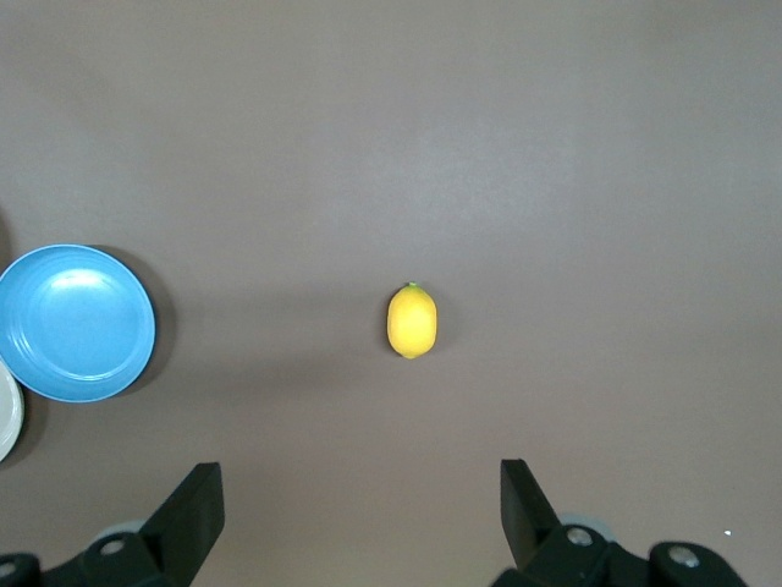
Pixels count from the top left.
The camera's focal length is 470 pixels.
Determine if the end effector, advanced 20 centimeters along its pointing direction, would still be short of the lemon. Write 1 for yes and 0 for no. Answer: 1
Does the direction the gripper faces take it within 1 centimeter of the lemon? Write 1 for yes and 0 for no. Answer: 0
